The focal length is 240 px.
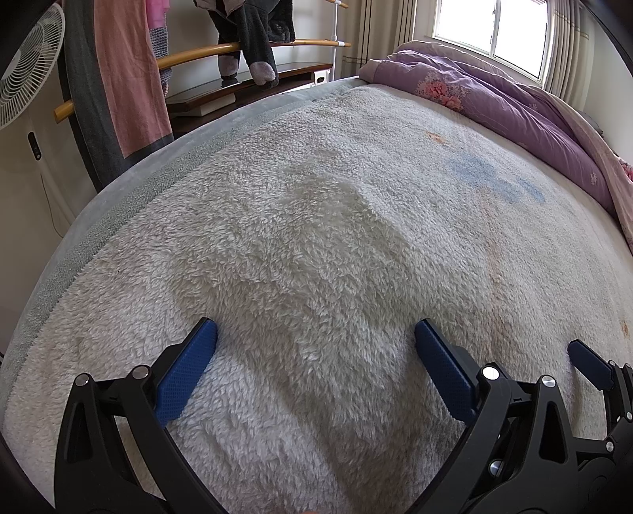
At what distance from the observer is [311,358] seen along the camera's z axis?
0.304 feet

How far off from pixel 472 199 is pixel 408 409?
0.18m

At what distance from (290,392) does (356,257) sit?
0.236ft

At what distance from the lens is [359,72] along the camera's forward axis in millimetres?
411

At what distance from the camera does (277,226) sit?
0.14m

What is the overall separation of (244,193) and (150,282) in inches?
3.21

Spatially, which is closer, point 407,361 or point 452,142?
point 407,361

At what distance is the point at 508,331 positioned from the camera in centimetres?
10.2

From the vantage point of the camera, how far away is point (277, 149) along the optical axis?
188 millimetres

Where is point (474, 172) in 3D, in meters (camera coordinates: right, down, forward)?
(0.173, -0.091, 0.217)

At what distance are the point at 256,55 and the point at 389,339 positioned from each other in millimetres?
725

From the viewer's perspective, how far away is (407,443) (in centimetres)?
7.1

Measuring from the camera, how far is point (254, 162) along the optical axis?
17.4 cm

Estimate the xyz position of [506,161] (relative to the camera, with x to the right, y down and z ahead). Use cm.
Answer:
(29.3, -14.5, 27.1)

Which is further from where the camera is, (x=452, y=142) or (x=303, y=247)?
(x=452, y=142)

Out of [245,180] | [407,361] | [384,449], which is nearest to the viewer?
[384,449]

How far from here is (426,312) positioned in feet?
0.35

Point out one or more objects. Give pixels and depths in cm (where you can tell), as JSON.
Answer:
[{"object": "fluffy white blanket", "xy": [316, 244], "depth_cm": 12.8}, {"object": "hanging grey garment", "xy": [253, 34]}]
